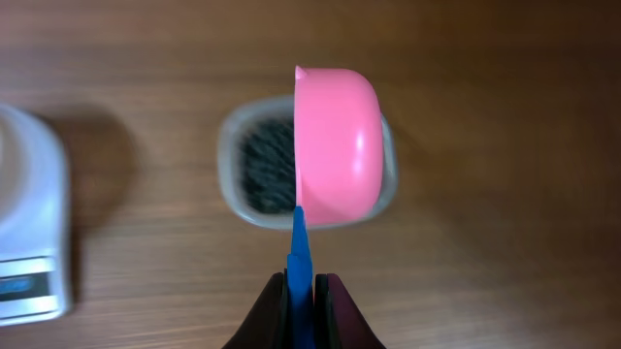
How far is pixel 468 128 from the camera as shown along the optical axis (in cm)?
39.3

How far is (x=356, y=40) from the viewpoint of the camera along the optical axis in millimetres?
394

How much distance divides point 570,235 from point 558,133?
0.130 meters

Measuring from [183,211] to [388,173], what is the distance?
221mm

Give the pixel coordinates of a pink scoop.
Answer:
[334,145]

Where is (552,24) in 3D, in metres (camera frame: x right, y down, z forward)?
(0.337, -0.205, 0.428)

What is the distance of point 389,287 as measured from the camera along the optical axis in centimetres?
35.6

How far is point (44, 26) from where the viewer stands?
0.357 metres

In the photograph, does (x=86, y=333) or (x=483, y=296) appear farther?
(x=483, y=296)

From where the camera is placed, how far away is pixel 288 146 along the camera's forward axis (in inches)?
12.16

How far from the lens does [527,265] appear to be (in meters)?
0.376

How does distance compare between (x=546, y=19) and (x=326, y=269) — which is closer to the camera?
(x=326, y=269)

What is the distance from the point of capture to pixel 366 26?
1.308ft

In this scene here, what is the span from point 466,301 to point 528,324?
81 millimetres

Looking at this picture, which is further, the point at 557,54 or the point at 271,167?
the point at 557,54

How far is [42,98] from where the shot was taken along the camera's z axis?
1.134 ft

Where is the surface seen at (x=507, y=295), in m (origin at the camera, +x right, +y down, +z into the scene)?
(0.237, 0.143, 0.368)

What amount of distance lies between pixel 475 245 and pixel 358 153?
317 millimetres
